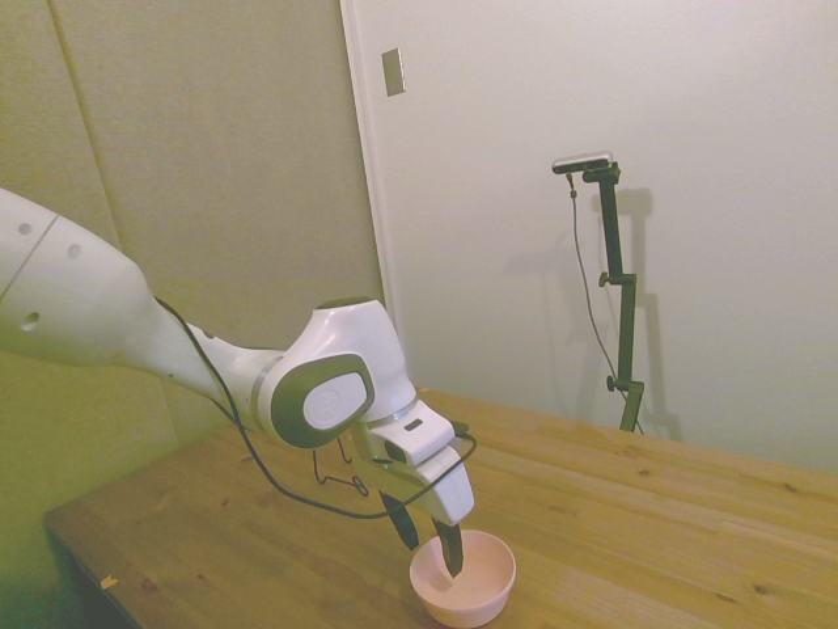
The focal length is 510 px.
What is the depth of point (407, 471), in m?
0.58
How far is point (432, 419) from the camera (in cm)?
56.2
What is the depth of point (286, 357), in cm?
51.5
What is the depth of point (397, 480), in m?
0.60
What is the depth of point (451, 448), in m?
0.55
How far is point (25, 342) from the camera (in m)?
0.36
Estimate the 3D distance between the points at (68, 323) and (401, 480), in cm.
37.2
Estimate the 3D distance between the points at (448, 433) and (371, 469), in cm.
15.3
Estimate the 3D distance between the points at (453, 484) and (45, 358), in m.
0.38
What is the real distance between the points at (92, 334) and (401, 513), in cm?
43.2
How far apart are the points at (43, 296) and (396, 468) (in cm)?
38.7
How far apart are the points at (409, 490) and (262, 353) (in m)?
0.23
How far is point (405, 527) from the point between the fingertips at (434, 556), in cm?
5.1
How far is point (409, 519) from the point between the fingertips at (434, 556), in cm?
5.4
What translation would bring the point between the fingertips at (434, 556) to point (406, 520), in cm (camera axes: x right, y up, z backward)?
-3.5, 3.5, -2.3
